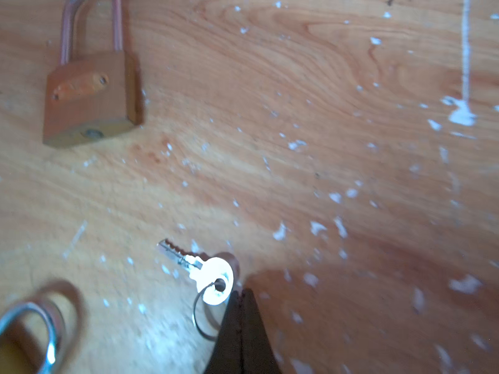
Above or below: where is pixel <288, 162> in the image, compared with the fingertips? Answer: above
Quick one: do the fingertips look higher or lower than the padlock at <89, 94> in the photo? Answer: lower
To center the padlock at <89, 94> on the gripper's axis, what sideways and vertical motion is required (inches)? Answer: 3.4 inches to the left and 2.9 inches up
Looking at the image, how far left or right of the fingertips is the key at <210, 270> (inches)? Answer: 0.6 inches to the left
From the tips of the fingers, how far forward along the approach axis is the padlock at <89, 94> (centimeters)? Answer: ~7.1 centimeters
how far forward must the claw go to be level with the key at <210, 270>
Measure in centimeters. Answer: ~1.4 centimeters
